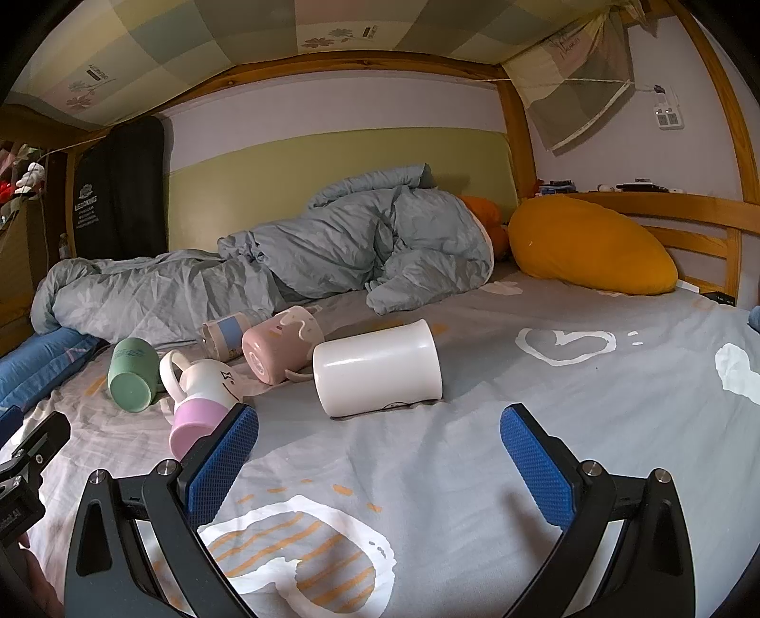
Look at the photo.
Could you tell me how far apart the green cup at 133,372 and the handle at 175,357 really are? Looks like 150 mm.
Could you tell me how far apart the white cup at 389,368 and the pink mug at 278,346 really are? Looks like 164 mm.
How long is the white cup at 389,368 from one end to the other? My estimate is 109 mm.
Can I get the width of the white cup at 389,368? 71 mm, roughly.
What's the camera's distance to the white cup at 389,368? Maybe 251 mm.
